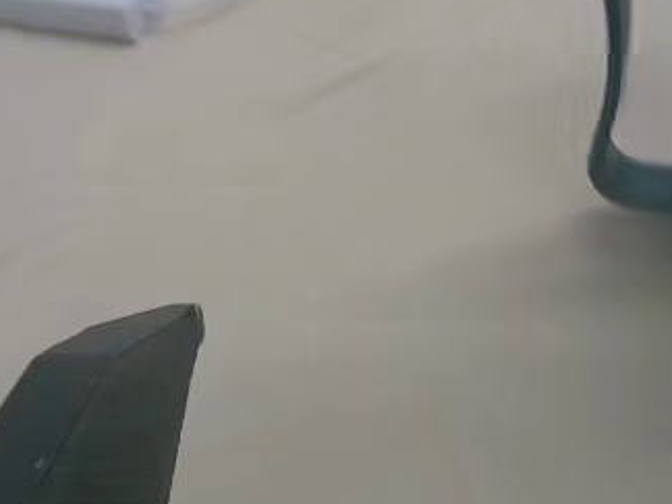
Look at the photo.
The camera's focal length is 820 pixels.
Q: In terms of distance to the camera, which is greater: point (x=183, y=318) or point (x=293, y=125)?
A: Point (x=293, y=125).
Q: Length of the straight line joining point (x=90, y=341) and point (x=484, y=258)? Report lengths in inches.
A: 6 inches.
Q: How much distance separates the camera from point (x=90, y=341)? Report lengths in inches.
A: 3 inches.
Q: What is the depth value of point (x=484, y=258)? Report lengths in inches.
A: 9 inches.
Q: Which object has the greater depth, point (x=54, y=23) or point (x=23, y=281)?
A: Point (x=54, y=23).
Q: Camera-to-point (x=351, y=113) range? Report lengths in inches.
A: 11 inches.
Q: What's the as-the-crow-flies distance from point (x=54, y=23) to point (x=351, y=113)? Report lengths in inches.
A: 6 inches.
